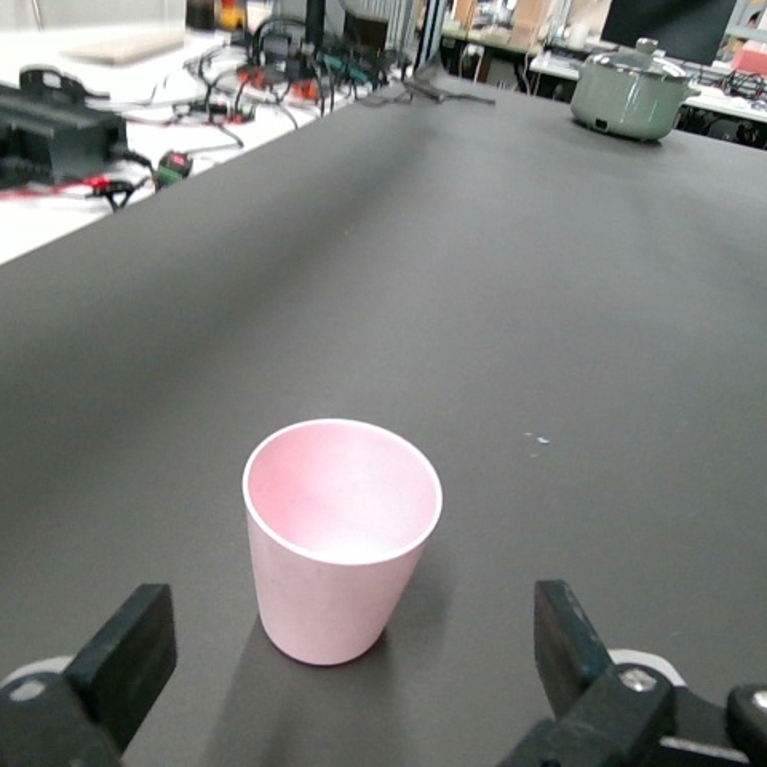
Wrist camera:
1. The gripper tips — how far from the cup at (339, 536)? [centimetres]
About 13.2cm straight-line.
